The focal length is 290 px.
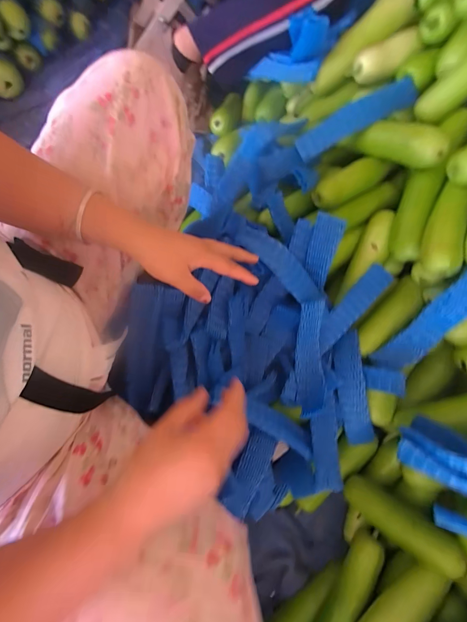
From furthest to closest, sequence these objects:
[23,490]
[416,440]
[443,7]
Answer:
[443,7] → [416,440] → [23,490]

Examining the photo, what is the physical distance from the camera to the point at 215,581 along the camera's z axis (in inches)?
10.73

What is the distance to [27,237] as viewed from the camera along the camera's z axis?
0.34 metres

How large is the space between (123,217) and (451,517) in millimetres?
586

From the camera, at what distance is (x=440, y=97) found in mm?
506

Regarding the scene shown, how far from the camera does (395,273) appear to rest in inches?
24.55

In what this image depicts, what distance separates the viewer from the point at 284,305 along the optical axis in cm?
56.2

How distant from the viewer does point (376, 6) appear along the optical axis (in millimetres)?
554

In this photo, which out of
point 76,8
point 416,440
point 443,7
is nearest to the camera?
point 416,440

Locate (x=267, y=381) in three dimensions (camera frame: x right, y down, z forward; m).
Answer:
(0.065, 0.137, 0.579)

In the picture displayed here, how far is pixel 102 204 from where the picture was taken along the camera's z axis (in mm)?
300

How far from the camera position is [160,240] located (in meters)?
0.32

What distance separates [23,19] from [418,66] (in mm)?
876

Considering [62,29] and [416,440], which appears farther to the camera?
[62,29]

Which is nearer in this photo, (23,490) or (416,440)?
(23,490)

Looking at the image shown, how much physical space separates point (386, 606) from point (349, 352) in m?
0.39

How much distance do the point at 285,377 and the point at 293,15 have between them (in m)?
0.72

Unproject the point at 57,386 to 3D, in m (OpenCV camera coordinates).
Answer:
(-0.179, 0.076, 0.285)

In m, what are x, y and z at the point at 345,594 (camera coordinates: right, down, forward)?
(0.197, 0.502, 0.536)

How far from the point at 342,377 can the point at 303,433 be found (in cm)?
12.8

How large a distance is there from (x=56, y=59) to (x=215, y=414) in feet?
3.38

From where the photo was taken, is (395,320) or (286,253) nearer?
(286,253)

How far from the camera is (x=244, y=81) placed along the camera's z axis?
2.224 feet
